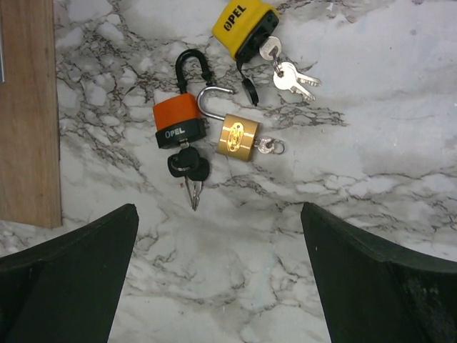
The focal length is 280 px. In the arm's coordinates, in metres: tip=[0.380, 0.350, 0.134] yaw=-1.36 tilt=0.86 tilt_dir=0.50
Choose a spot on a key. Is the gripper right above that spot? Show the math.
Key: at (286, 82)
Where the gripper would land: (264, 187)
Gap right in the picture ≈ 0.022 m
Gap up in the picture ≈ 0.092 m
Picture right, in the arm's axes = (cos(yaw), sin(yaw)) = (cos(-1.36), sin(-1.36)) = (0.209, -0.978)
Picture up, in the arm's axes = (-sin(yaw), cos(yaw)) = (0.978, 0.209)
Move = gap right × picture right + gap up × picture up = 0.022 × (0.209, -0.978) + 0.092 × (0.978, 0.209) = (0.095, -0.002) m
Target = tip + move = (0.380, 0.350) + (0.095, -0.002) = (0.475, 0.348) m
Length of the move = √(0.095² + (-0.002)²) = 0.095 m
Lined up (within 0.02 m)? 0.095 ≥ 0.02, so no
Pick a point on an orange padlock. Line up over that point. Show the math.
Orange padlock: at (180, 124)
Where the gripper would land: (264, 187)
Gap right in the picture ≈ -0.070 m
Gap up in the picture ≈ 0.058 m
Picture right, in the arm's axes = (cos(yaw), sin(yaw)) = (cos(-1.36), sin(-1.36)) = (0.209, -0.978)
Picture up, in the arm's axes = (-sin(yaw), cos(yaw)) = (0.978, 0.209)
Move = gap right × picture right + gap up × picture up = -0.070 × (0.209, -0.978) + 0.058 × (0.978, 0.209) = (0.042, 0.081) m
Target = tip + move = (0.380, 0.350) + (0.042, 0.081) = (0.422, 0.431) m
Length of the move = √(0.042² + 0.081²) = 0.091 m
Lined up before the move (within 0.02 m)? 0.091 ≥ 0.02, so no
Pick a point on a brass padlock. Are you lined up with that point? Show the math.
Brass padlock: at (238, 139)
Where the gripper would land: (264, 187)
Gap right in the picture ≈ -0.019 m
Gap up in the picture ≈ 0.043 m
Picture right, in the arm's axes = (cos(yaw), sin(yaw)) = (cos(-1.36), sin(-1.36)) = (0.209, -0.978)
Picture up, in the arm's axes = (-sin(yaw), cos(yaw)) = (0.978, 0.209)
Move = gap right × picture right + gap up × picture up = -0.019 × (0.209, -0.978) + 0.043 × (0.978, 0.209) = (0.038, 0.028) m
Target = tip + move = (0.380, 0.350) + (0.038, 0.028) = (0.418, 0.378) m
Length of the move = √(0.038² + 0.028²) = 0.047 m
Lined up (within 0.02 m)? 0.047 ≥ 0.02, so no
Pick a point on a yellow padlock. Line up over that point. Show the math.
Yellow padlock: at (245, 24)
Where the gripper would land: (264, 187)
Gap right in the picture ≈ -0.007 m
Gap up in the picture ≈ 0.132 m
Picture right, in the arm's axes = (cos(yaw), sin(yaw)) = (cos(-1.36), sin(-1.36)) = (0.209, -0.978)
Picture up, in the arm's axes = (-sin(yaw), cos(yaw)) = (0.978, 0.209)
Move = gap right × picture right + gap up × picture up = -0.007 × (0.209, -0.978) + 0.132 × (0.978, 0.209) = (0.128, 0.034) m
Target = tip + move = (0.380, 0.350) + (0.128, 0.034) = (0.508, 0.384) m
Length of the move = √(0.128² + 0.034²) = 0.132 m
Lined up before the move (within 0.02 m)? 0.132 ≥ 0.02, so no
